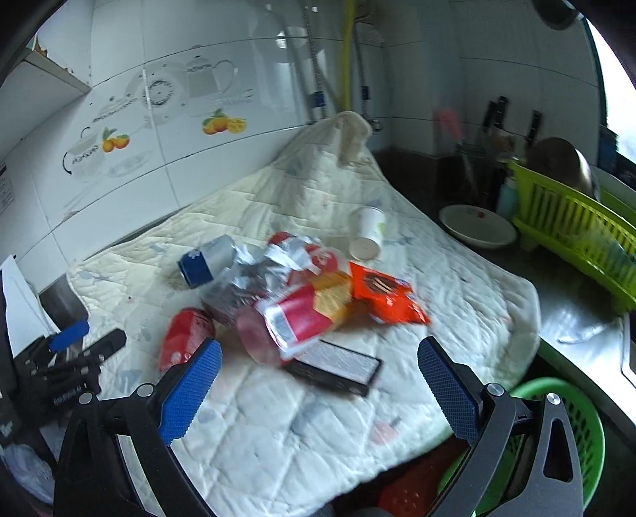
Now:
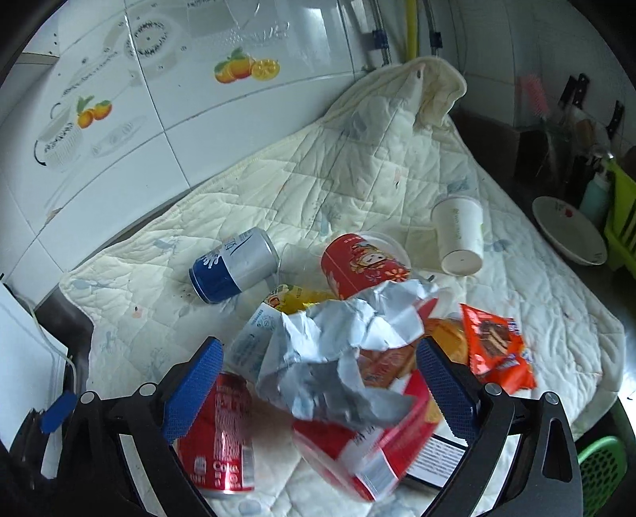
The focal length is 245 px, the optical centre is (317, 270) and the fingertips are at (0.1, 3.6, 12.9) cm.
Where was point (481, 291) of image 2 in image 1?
[382, 268]
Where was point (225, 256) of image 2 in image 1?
[204, 250]
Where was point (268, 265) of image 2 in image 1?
[232, 256]
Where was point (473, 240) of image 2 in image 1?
[370, 232]
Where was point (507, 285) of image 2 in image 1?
[406, 264]
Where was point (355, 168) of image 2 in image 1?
[294, 196]
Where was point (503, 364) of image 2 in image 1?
[385, 298]
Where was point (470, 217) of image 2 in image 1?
[370, 218]
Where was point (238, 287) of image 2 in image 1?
[211, 274]
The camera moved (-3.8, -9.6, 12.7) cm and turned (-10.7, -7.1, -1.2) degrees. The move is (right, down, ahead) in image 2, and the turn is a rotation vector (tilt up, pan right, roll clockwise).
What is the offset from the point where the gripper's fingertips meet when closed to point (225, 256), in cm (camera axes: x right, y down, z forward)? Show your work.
Match in image 1: (204, 250)
Lens distortion: small
Corrected for the turn = (204, 250) rotated by (10.7, 7.1, 1.2) degrees = (237, 203)
Parallax in y = 203 − 256 = -53 px
Pixels from centre = 203 − 270 = -67 px
Depth = (focal length × move down − pixels from centre × move ahead) / parallax = (245 × (-9.6) − (-67) × 12.7) / (-53) = (-2352 − (-850.9)) / (-53) = -1501.1 / (-53) = 28.3 cm
Right of the camera ≈ -11.2 cm
Down from the camera ≈ -1.7 cm
From the fingertips = (right, down, depth) − fingertips = (-11.2, -1.7, 28.3) − (0.1, 3.6, 12.9) = (-11.3, -5.3, 15.4) cm
Between the fingers? no
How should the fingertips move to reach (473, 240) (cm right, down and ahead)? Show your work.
Match in image 1: (370, 232)
Lens distortion: too large to triangulate
Depth by eye ≈ 23.0 cm
Right of the camera ≈ 17.3 cm
Down from the camera ≈ -3.3 cm
From the fingertips = (right, down, depth) − fingertips = (17.3, -3.3, 23.0) − (0.1, 3.6, 12.9) = (17.2, -6.9, 10.1) cm
Between the fingers? no
